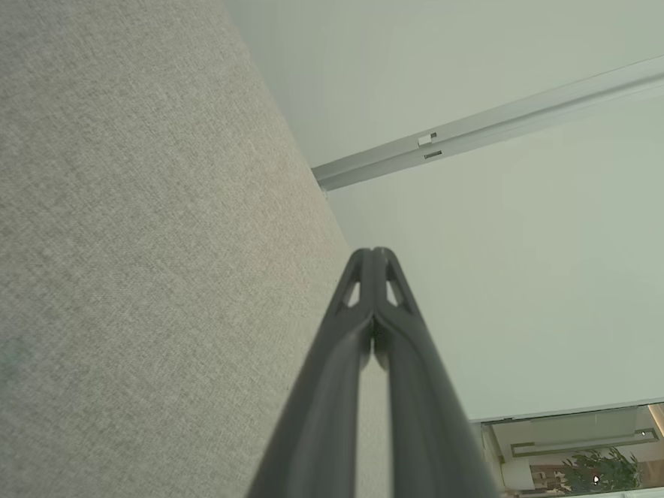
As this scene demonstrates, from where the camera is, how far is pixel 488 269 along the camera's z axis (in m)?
0.860

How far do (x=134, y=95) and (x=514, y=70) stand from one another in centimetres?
61.0

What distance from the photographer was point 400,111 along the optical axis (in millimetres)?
666

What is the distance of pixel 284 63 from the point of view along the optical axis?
64.8cm

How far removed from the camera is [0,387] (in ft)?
0.433

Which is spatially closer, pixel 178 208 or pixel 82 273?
pixel 82 273

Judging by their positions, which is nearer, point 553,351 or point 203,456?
point 203,456

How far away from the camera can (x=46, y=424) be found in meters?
0.142

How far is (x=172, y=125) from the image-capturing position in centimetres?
23.0

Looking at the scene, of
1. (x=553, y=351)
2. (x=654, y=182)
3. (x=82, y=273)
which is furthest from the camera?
(x=553, y=351)

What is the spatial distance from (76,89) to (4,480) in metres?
0.164

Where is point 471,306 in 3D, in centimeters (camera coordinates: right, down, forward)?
(36.5, 15.1, 93.9)

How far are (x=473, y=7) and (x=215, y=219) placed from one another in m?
0.558

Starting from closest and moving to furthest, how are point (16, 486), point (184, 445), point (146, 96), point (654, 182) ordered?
1. point (16, 486)
2. point (184, 445)
3. point (146, 96)
4. point (654, 182)

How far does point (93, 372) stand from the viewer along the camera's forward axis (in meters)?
0.160

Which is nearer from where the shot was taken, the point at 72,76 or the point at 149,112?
the point at 72,76

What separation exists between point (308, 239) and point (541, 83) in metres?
0.526

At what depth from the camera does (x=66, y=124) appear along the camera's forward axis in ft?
0.558

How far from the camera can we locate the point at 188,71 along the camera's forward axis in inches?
10.13

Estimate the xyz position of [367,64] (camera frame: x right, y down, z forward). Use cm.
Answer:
(6.2, -32.2, 62.5)

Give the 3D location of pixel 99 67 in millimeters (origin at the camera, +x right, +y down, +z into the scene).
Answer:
(-120, -94, 192)

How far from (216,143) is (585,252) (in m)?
0.847

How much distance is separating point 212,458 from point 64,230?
138 millimetres
